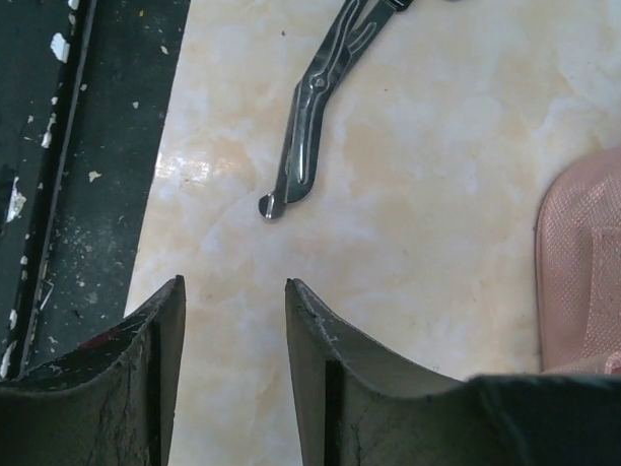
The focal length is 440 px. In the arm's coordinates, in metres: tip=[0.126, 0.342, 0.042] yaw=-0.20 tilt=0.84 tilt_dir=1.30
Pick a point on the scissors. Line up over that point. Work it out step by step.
Scissors: pixel (314, 116)
Where the gripper would land: (230, 277)
Error right in the picture ≈ 0.033 m
Error up in the picture ≈ 0.065 m
Picture right, in the arm's axes = (cos(yaw), sin(yaw)) = (cos(-0.20), sin(-0.20)) = (0.980, -0.199)
Picture up, in the arm's axes = (-sin(yaw), cos(yaw)) = (0.199, 0.980)
Move = error right * picture right + error up * picture up = 0.033 * (0.980, -0.199) + 0.065 * (0.199, 0.980) = (0.045, 0.057) m
Target = tip + move = (0.126, 0.342) + (0.045, 0.057) = (0.171, 0.399) m
Length of the move = sqrt(0.045^2 + 0.057^2) = 0.073 m
Lined up to begin with (within 0.02 m)? 0.073 >= 0.02, so no
